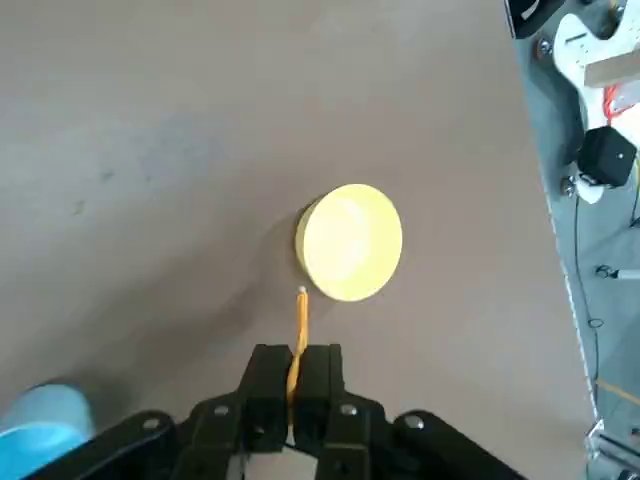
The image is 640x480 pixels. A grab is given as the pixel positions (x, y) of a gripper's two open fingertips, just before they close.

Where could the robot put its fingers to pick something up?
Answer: [[329, 304], [337, 260]]

